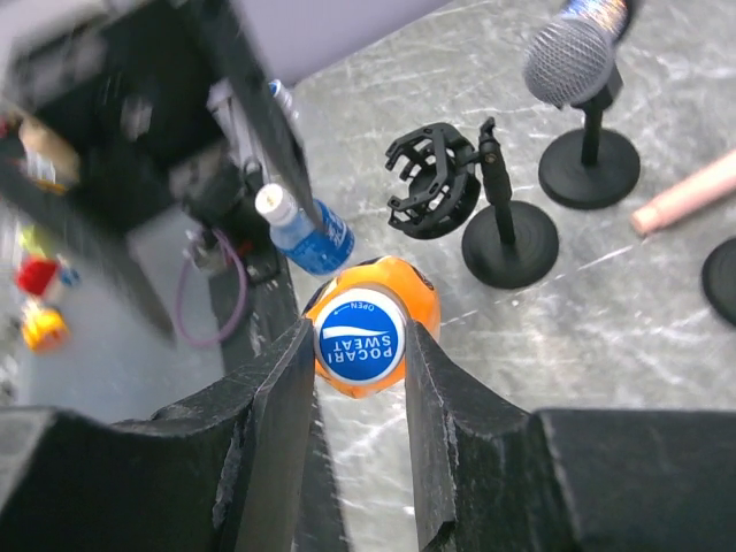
[request] Give the 3D distance separating the whitish cap at pixel column 274, row 204 and the spot at column 245, row 242.
[reply] approx 28.1 cm
[request] Would you say the spot at column 129, row 277 sits under 10 cm away from the camera?
[reply] No.
[request] What is the depth value of the whitish cap at pixel column 274, row 204?
[reply] The whitish cap at pixel column 274, row 204 sits about 39.6 cm away.
[request] At what distance from the camera does the spot at column 370, row 252 appear?
[reply] Somewhere near 59.4 cm.
